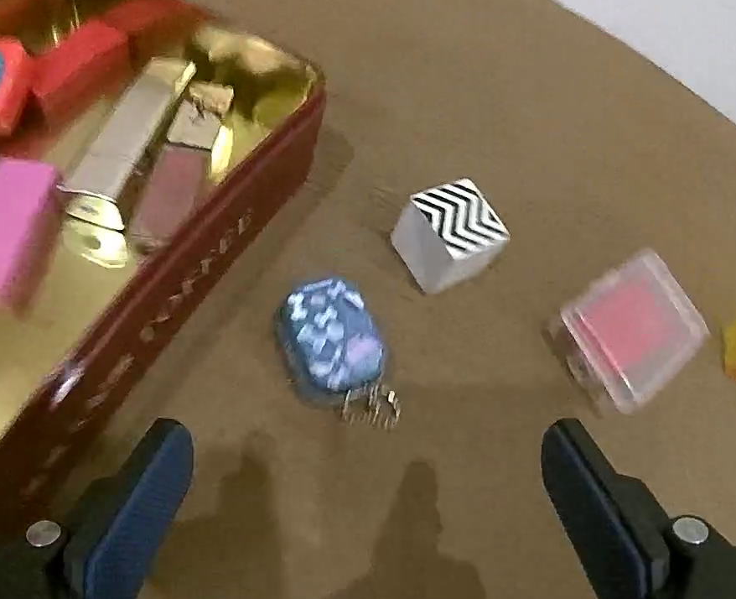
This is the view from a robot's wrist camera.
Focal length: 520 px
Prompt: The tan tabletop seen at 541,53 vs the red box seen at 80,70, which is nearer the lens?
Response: The nearer one is the red box.

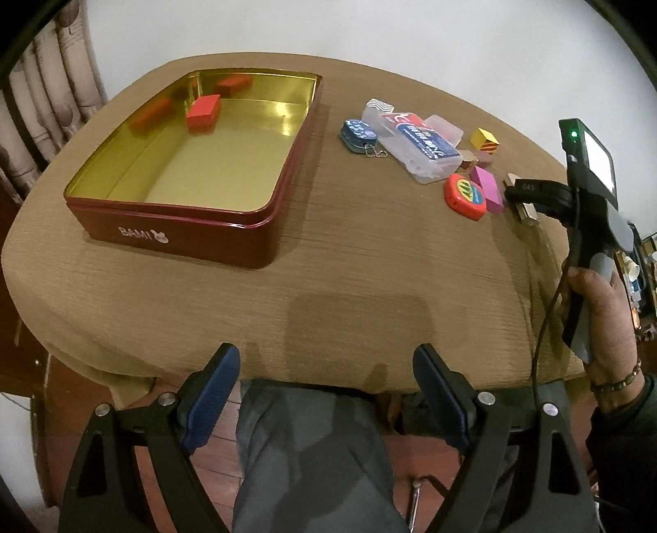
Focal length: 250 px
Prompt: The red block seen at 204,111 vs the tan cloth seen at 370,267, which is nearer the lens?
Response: The nearer one is the tan cloth.

